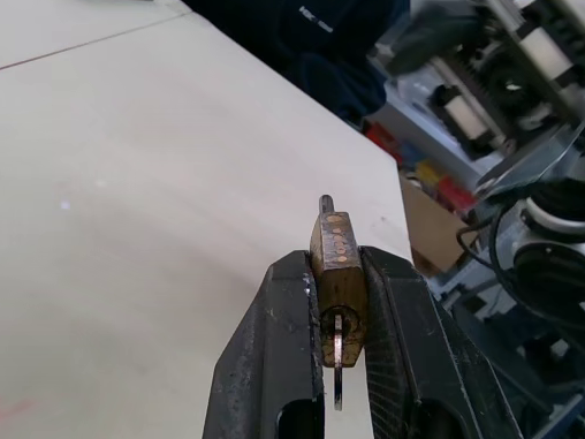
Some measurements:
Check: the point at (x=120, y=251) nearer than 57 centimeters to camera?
Yes.
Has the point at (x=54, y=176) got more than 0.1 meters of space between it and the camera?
Yes.
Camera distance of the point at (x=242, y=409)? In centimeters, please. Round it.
6 centimeters.
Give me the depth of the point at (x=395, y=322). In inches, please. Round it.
3 inches.
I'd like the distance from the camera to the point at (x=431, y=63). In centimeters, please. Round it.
17 centimeters.
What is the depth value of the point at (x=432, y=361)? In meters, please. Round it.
0.06 meters.
